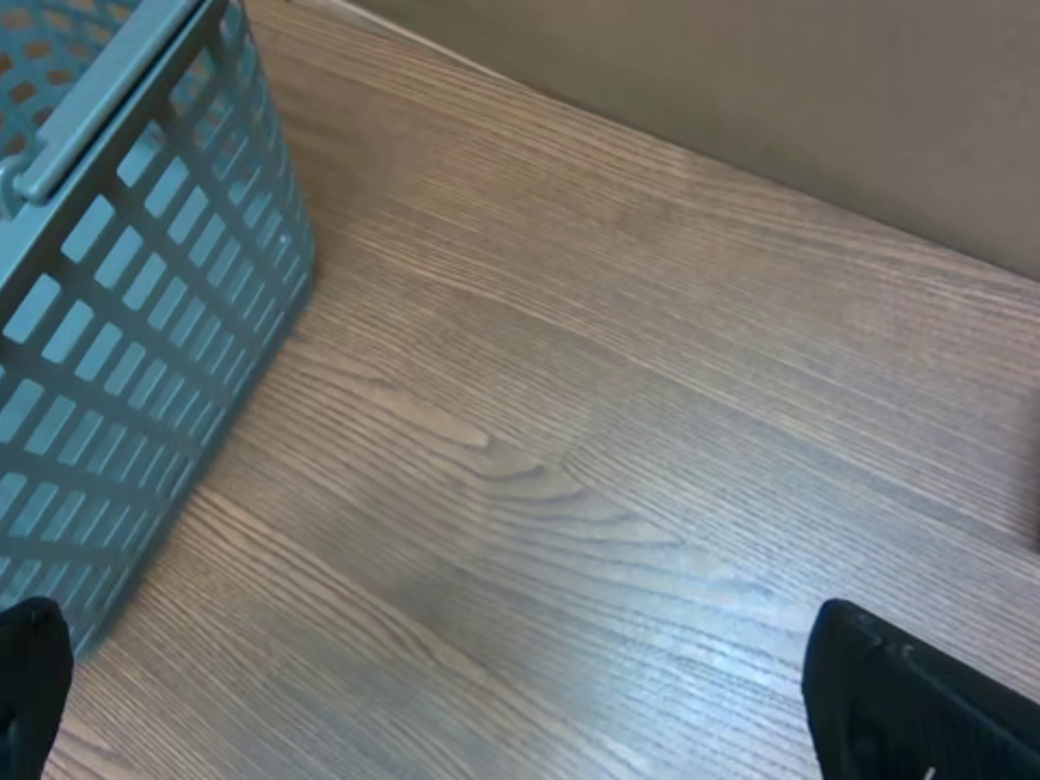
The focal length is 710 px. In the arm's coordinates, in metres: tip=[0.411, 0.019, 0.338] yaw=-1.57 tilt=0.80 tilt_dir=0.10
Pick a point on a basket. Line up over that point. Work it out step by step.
Basket: pixel (11, 326)
Going straight down, the gripper lands at: (482, 642)
Offset right in the picture ≈ -0.158 m
Offset up in the picture ≈ 0.105 m
Picture right, in the arm's axes = (cos(yaw), sin(yaw)) = (cos(-1.57), sin(-1.57)) = (0.001, -1.000)
Picture up, in the arm's axes = (-sin(yaw), cos(yaw)) = (1.000, 0.001)
Move = offset right × picture right + offset up × picture up = -0.158 × (0.001, -1.000) + 0.105 × (1.000, 0.001) = (0.105, 0.158) m
Goal = tip + move = (0.411, 0.019) + (0.105, 0.158) = (0.516, 0.177) m
Distance to move = √(0.105² + 0.158²) = 0.190 m
Lined up before the move (within 0.02 m)? 0.190 ≥ 0.02, so no
